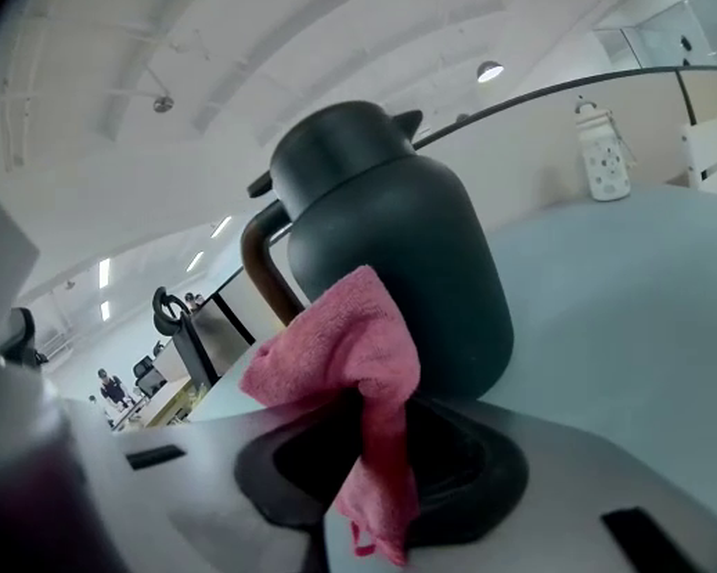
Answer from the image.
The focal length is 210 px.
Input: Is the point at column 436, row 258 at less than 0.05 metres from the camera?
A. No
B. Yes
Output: A. No
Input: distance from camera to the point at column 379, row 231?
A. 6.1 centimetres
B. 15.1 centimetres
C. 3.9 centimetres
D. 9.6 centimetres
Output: D. 9.6 centimetres
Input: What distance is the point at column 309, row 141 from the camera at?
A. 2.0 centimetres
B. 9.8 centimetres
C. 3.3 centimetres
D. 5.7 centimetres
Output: B. 9.8 centimetres
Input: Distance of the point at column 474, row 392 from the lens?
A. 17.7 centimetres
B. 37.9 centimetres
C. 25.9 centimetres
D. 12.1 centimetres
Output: D. 12.1 centimetres
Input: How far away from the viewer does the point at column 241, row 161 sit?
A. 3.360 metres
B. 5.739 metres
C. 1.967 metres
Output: A. 3.360 metres
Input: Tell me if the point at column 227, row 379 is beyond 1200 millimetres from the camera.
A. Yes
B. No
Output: B. No
